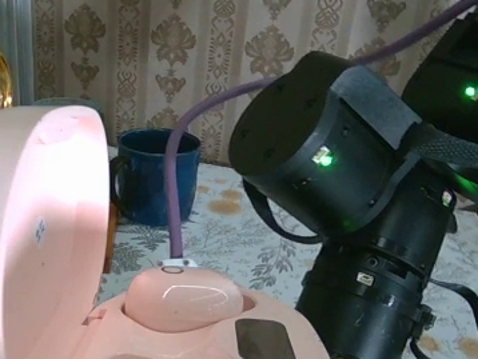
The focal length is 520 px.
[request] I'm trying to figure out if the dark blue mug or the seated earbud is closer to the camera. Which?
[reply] seated earbud
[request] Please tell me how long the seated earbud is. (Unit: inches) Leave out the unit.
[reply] 0.8
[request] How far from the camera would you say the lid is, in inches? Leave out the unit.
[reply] 3.0
